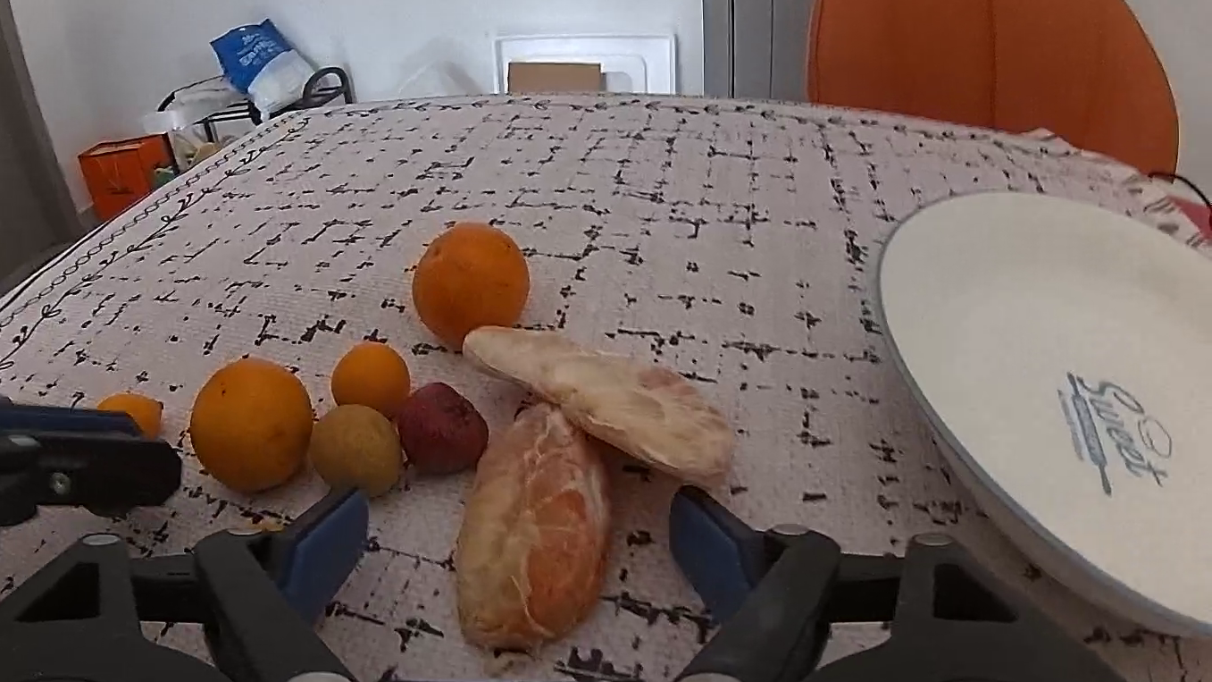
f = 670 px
### Range to the brown fruit at (440,427)?
about 6.9 inches

### Estimate depth: the white bowl.
about 7.3 inches

### The white bowl at (1050,331) and the brown fruit at (440,427): distance?
about 8.6 inches

### Confirm or deny: the brown fruit at (440,427) is wider than 1.5 inches.
no

